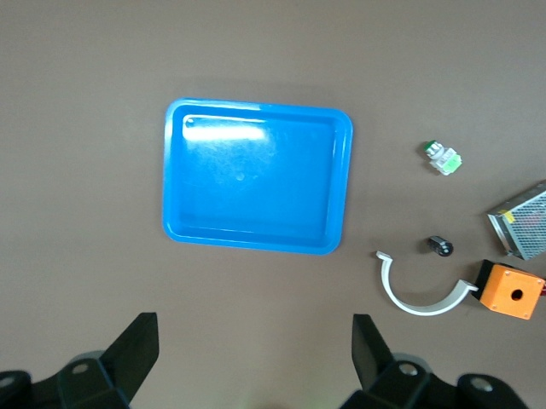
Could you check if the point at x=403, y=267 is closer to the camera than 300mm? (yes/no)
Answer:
No
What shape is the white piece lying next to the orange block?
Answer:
A curved arc
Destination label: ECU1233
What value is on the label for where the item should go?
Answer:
ECU1233
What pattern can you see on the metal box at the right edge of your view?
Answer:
Its side is covered in a grid of small holes.
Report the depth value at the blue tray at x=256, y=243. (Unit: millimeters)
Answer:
616mm
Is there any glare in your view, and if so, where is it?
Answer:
Yes, a bright reflection on the tray
